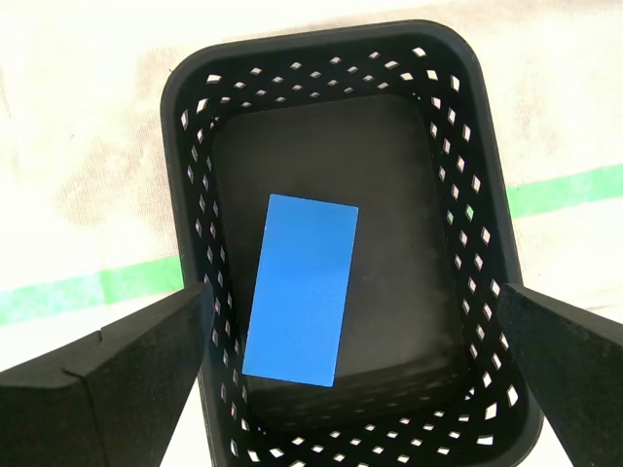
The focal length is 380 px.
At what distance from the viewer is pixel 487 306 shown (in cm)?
18.5

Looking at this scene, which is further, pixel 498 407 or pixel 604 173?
pixel 604 173

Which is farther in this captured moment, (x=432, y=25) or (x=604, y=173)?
(x=604, y=173)

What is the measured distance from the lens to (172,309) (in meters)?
0.084

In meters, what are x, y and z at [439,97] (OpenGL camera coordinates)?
(0.061, 0.072, -0.194)

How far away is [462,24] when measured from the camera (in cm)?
22.5

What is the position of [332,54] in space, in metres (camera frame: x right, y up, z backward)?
(0.006, 0.084, -0.174)

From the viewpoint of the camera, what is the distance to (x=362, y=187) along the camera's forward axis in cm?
21.5

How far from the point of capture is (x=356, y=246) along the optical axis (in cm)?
21.3

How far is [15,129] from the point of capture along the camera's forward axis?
207 mm

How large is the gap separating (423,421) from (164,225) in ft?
0.569

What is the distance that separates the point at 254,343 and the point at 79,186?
0.135 m

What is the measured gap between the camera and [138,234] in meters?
0.209

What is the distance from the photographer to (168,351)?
80mm

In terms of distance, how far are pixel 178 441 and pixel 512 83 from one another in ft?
0.919

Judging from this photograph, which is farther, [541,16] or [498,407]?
[541,16]

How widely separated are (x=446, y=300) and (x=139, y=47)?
0.737 feet

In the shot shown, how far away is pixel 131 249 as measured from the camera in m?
0.209

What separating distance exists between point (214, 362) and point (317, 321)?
47mm

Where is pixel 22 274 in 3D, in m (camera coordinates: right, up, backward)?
(-0.162, -0.020, -0.205)

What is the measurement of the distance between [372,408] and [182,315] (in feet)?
0.514
